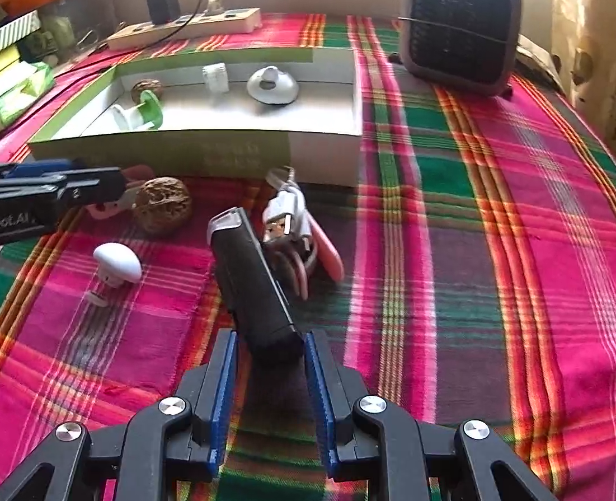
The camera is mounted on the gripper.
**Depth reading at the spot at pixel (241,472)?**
4.1 in

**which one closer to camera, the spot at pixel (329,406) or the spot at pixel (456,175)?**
the spot at pixel (329,406)

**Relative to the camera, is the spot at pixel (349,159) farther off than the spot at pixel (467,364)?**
yes

